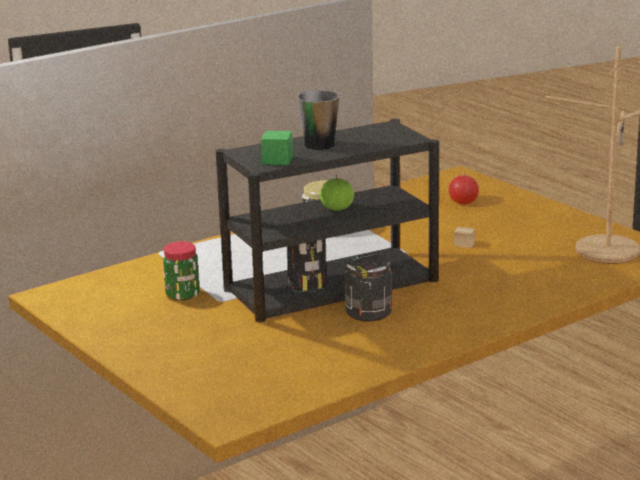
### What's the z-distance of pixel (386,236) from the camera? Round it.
Depth: 10 feet.

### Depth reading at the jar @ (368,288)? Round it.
I'd say 8 feet.

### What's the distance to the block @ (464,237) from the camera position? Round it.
Estimated at 9 feet.

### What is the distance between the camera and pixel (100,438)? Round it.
Close to 11 feet.

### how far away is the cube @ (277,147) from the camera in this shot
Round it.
8 feet or so.

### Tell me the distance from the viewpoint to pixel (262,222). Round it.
I'd say 9 feet.

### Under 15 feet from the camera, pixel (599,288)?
Yes.

